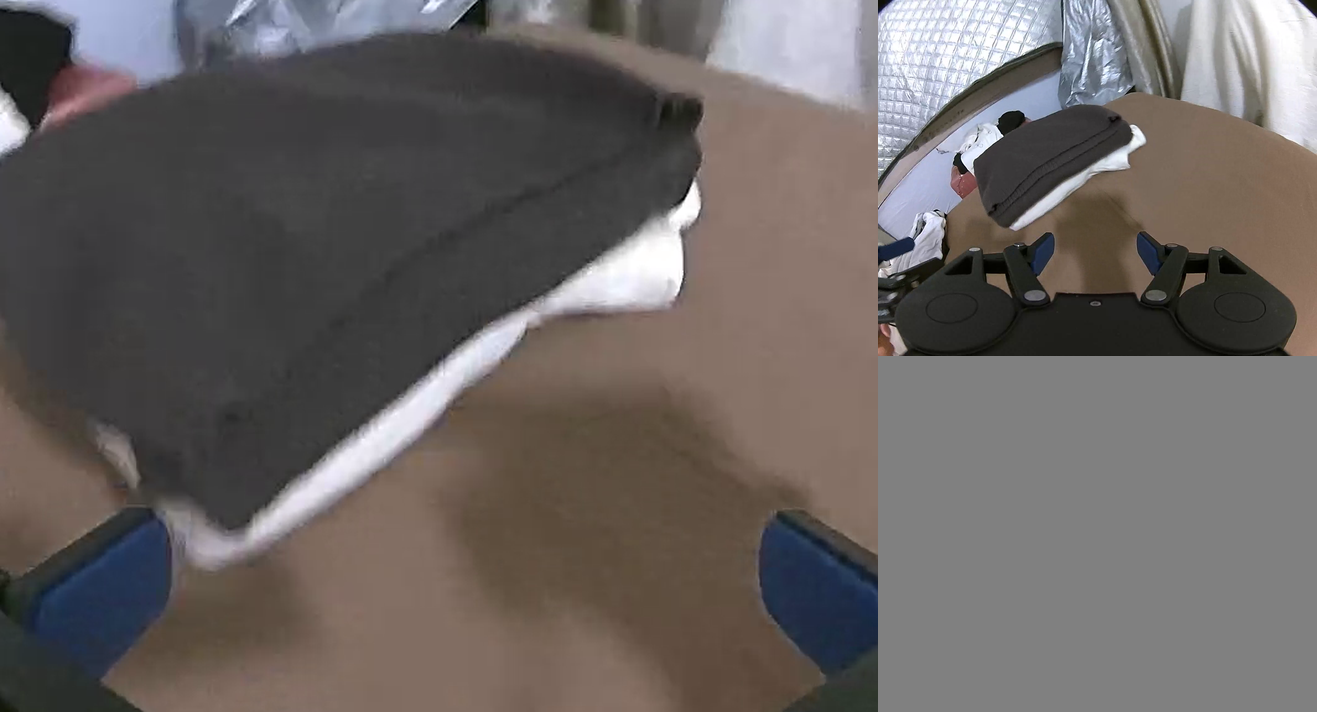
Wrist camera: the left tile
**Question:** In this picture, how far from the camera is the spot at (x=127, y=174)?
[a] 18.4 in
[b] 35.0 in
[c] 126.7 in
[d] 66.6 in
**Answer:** a

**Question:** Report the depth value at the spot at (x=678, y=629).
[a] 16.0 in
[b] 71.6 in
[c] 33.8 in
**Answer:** a

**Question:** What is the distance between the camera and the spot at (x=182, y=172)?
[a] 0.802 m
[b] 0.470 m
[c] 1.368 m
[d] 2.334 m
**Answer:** b

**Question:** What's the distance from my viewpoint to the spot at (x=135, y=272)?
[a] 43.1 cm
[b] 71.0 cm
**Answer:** a

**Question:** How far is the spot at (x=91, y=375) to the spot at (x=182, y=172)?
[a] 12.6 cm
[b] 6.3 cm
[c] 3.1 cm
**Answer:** a

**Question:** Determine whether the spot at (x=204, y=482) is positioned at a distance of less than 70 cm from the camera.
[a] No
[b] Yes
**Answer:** b

